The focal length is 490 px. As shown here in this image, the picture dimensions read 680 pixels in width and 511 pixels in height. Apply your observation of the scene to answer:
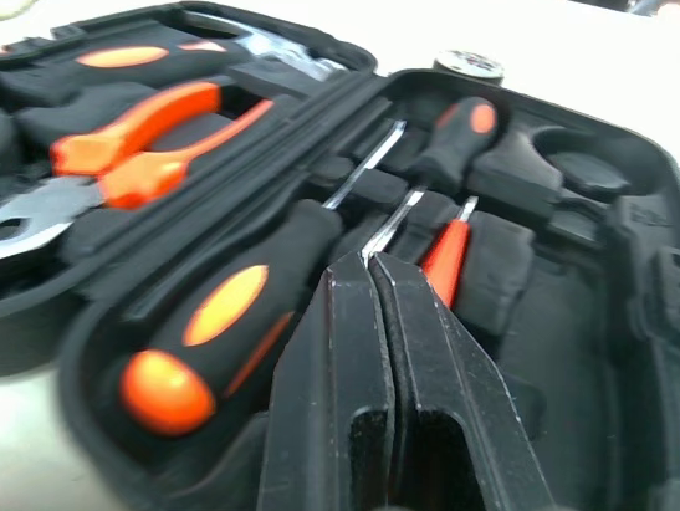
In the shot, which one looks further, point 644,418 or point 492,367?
point 644,418

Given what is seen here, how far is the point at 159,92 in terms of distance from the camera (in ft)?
0.658

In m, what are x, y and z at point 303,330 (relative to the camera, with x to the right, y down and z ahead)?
(-0.005, 0.011, 0.070)

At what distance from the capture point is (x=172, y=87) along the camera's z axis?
207 mm

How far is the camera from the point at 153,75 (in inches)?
8.59

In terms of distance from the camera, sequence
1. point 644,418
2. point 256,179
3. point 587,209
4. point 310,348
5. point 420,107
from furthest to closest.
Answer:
1. point 420,107
2. point 587,209
3. point 256,179
4. point 644,418
5. point 310,348

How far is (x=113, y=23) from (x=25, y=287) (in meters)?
0.191

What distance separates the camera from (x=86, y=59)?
0.723 ft

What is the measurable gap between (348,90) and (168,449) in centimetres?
17.4

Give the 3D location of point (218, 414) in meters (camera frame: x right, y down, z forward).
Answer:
(-0.029, 0.037, 0.115)

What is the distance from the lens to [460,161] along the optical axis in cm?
20.1

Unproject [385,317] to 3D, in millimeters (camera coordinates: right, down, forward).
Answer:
(7, 9, 72)

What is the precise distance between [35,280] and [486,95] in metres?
0.216

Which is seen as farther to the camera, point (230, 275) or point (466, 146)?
point (466, 146)

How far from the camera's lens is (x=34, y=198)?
0.474ft

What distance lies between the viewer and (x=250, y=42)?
10.31 inches

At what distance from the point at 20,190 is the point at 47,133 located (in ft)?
0.094

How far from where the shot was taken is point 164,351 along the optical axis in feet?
0.365

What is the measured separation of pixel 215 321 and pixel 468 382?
0.236 feet

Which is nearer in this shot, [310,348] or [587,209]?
[310,348]

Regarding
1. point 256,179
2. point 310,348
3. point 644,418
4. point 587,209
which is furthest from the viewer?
point 587,209

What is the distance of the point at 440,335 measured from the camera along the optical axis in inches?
2.72

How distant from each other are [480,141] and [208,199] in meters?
0.127
